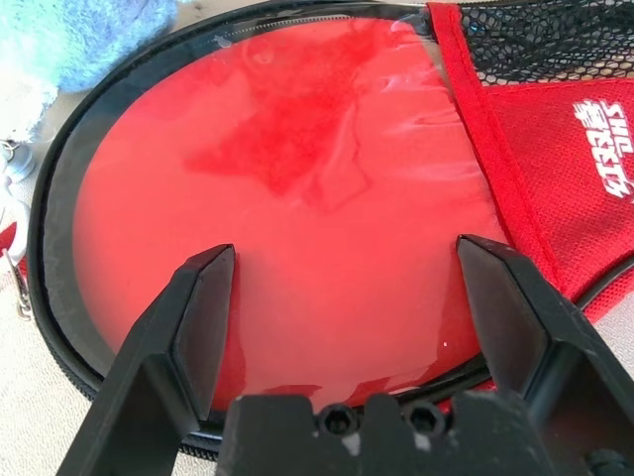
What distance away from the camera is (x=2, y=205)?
0.143 m

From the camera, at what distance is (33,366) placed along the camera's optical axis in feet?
0.383

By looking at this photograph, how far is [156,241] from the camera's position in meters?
0.131

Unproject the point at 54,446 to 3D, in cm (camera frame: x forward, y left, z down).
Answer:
(10.7, 7.2, 5.7)

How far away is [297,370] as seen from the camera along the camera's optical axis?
0.109 meters

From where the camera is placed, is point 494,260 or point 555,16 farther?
point 555,16

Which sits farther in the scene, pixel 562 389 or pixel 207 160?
pixel 207 160

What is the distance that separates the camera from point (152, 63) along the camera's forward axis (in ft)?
0.556

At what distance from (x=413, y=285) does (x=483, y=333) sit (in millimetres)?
24

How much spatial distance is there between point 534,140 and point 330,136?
69 millimetres

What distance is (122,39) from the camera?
169 mm

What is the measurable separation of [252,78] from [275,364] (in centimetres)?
11.5

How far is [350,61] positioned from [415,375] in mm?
122

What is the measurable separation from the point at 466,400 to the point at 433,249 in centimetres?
6.5

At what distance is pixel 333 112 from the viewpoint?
0.148 m

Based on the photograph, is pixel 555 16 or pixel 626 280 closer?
pixel 626 280

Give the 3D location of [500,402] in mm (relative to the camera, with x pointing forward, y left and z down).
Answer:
(60, -28, 25)

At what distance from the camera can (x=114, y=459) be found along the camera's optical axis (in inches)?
2.45

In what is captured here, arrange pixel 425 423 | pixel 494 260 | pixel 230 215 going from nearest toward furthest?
pixel 425 423, pixel 494 260, pixel 230 215

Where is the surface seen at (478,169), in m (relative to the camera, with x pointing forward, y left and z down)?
(0.130, -0.054, -0.024)

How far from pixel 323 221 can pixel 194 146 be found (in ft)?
0.199

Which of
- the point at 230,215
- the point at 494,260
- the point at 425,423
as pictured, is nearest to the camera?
the point at 425,423

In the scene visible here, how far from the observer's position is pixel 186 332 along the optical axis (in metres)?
0.083
